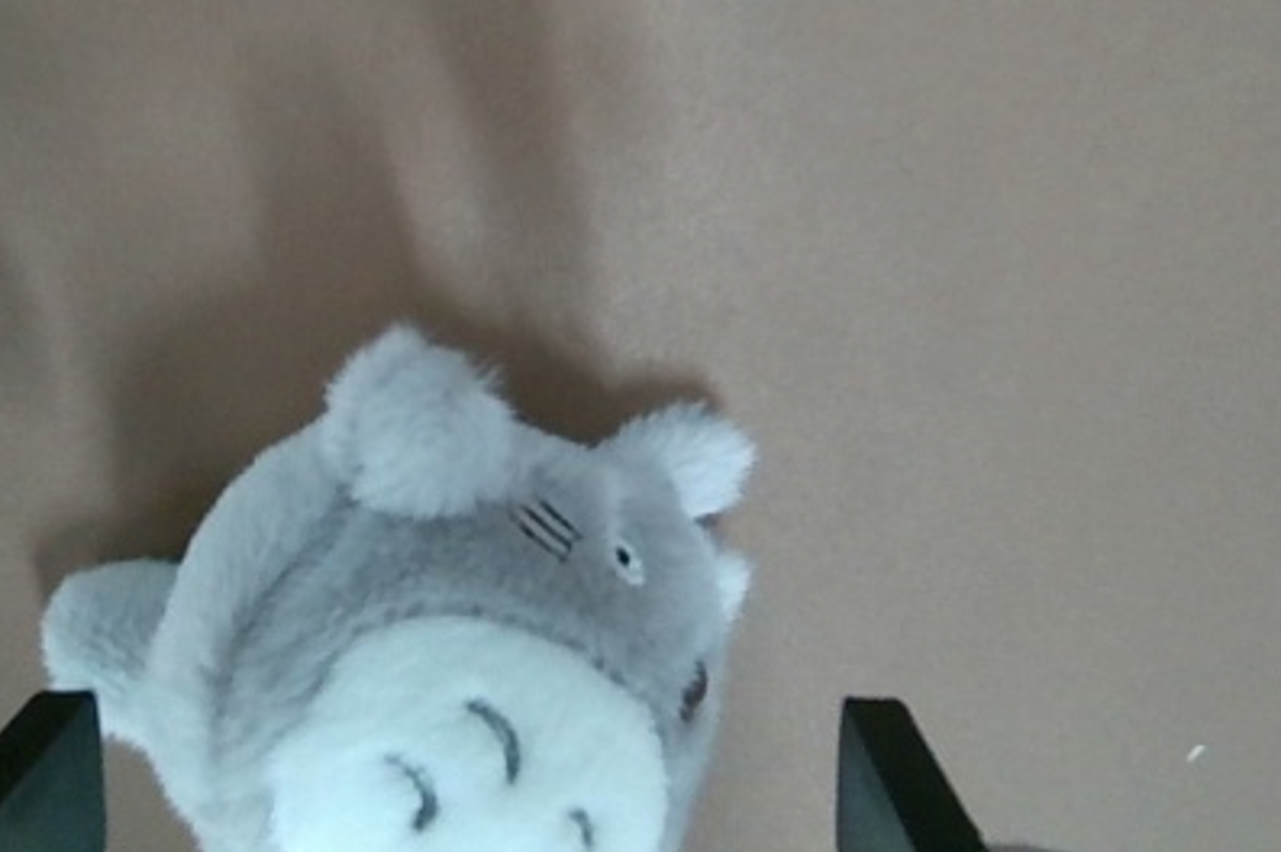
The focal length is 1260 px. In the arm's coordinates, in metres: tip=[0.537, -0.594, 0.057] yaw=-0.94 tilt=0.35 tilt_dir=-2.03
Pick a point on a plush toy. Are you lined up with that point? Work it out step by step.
Plush toy: at (421, 676)
Going straight down, the gripper lands at: (470, 767)
Gap right in the picture ~ -0.006 m
Gap up in the picture ~ 0.018 m
Picture right, in the arm's axes = (cos(yaw), sin(yaw)) = (cos(-0.94), sin(-0.94)) = (0.590, -0.808)
Picture up, in the arm's axes = (-sin(yaw), cos(yaw)) = (0.808, 0.590)
Move = gap right * picture right + gap up * picture up = -0.006 * (0.590, -0.808) + 0.018 * (0.808, 0.590) = (0.011, 0.015) m
New position = tip + move = (0.537, -0.594) + (0.011, 0.015) = (0.548, -0.579) m
Length of the move = sqrt(0.011**2 + 0.015**2) = 0.019 m
Lined up (within 0.02 m)? 0.019 < 0.02, so yes
